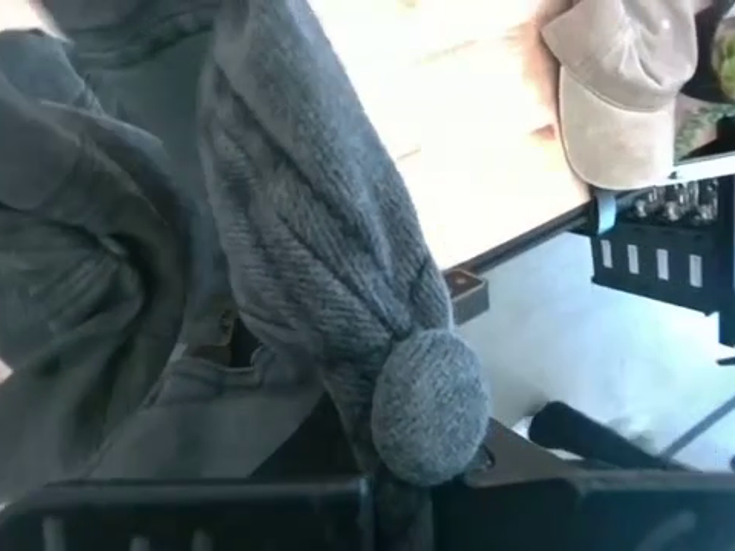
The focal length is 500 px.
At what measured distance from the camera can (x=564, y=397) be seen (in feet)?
6.821

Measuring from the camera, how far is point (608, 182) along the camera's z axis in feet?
1.697

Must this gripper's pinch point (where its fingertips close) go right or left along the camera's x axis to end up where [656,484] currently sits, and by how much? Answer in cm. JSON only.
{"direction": "right", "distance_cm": 2.0}

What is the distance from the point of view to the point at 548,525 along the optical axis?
0.041 metres

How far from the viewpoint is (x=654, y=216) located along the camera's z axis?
0.735m

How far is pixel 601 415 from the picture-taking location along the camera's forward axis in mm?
2229

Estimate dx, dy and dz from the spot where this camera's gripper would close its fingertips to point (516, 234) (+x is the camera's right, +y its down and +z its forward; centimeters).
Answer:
(14.5, -6.0, 39.3)

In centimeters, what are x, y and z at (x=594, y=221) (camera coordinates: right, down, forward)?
(24.2, -5.8, 55.3)

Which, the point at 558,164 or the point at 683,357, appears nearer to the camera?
the point at 558,164

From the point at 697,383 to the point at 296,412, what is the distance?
2980 mm

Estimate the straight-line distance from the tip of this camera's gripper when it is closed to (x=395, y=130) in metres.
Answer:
0.334

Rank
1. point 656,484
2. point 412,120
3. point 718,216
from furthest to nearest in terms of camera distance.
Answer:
point 718,216 → point 412,120 → point 656,484

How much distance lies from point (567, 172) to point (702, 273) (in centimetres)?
33.1

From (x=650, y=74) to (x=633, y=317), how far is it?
1963mm

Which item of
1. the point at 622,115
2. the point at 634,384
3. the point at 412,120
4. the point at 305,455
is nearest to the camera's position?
the point at 305,455

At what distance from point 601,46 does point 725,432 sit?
3047 mm

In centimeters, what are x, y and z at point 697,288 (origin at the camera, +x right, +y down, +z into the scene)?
(45.1, 1.8, 71.6)

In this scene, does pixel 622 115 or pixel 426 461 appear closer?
pixel 426 461

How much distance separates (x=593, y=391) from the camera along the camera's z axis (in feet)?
7.100

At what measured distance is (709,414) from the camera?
2.664m

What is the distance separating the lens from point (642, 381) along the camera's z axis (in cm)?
231.9

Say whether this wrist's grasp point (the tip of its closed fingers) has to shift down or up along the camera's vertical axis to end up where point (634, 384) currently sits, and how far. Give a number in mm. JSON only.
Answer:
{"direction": "down", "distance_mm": 470}

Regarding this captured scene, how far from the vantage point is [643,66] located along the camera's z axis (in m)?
0.457

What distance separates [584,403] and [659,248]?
5.272 ft

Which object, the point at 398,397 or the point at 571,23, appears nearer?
the point at 398,397

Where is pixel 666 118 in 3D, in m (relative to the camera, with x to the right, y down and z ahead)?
(0.286, -0.151, 0.500)

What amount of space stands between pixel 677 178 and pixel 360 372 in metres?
0.631
